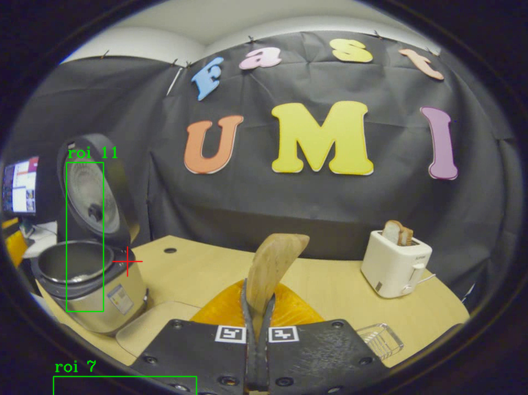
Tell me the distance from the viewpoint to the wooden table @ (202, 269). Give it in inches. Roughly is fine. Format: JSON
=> {"estimate_in": 20}
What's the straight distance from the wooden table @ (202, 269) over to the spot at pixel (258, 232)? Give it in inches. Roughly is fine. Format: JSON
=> {"estimate_in": 11}
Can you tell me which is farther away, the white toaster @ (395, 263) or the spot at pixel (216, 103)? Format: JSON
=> {"estimate": "spot at pixel (216, 103)"}
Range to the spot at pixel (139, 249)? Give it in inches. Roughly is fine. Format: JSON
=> {"estimate_in": 24}
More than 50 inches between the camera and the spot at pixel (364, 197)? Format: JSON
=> {"estimate": false}
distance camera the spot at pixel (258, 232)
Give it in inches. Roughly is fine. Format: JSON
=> {"estimate_in": 28}
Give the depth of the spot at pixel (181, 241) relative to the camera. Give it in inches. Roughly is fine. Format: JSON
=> {"estimate_in": 30}
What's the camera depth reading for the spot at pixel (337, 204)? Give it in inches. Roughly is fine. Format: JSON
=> {"estimate_in": 23}
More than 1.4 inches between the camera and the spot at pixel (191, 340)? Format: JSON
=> {"estimate": true}
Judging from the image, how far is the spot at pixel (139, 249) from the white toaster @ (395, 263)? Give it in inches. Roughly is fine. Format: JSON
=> {"estimate_in": 35}
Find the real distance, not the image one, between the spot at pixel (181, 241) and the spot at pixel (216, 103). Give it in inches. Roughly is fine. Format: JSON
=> {"estimate_in": 32}
